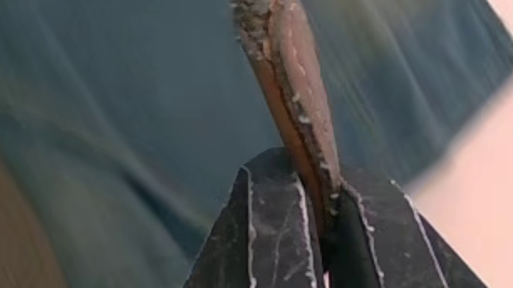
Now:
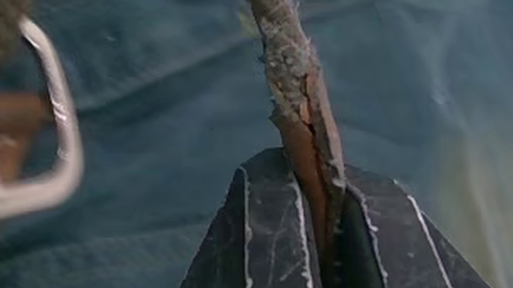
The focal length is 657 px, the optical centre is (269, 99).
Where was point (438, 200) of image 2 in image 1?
out of view
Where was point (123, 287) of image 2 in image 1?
[22, 10]
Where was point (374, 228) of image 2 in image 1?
on the gripper
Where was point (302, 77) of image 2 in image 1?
moved
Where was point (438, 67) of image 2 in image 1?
out of view
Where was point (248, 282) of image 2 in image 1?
on the gripper
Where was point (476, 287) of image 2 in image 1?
on the gripper
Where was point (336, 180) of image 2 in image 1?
on the gripper
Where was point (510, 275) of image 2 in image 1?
out of view
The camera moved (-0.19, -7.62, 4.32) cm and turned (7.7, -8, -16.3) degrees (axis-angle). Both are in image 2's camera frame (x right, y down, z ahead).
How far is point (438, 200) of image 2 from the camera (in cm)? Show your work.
Match in image 1: out of view, so can't triangulate
Depth ~ 31.3 cm
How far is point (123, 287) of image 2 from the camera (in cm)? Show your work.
Match in image 1: (22, 10)
Lens distortion: small
With the camera's turn undone = (22, 10) rotated by (-7.7, 8, 16.3) degrees = (144, 50)
Disparity in y = 50 - 287 = -237 px
Pixels from centre = 50 - 99 = -49 px
Depth = (focal length * move down - pixels from centre * move ahead) / disparity = (657 * (-7.62) - (-49) * 4.32) / (-237) = (-5006.34 - (-211.68)) / (-237) = -4794.66 / (-237) = 20.2 cm
